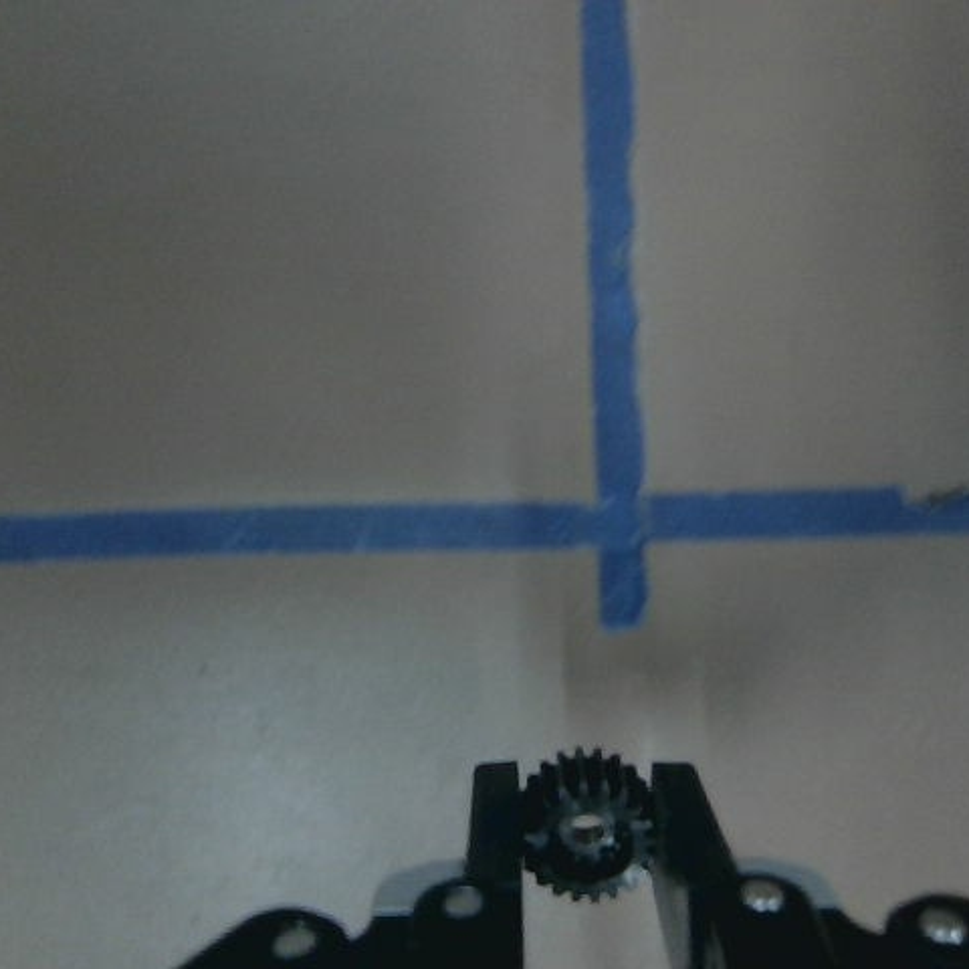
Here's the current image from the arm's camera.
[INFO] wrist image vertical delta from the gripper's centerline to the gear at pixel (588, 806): Up by 0.8 cm
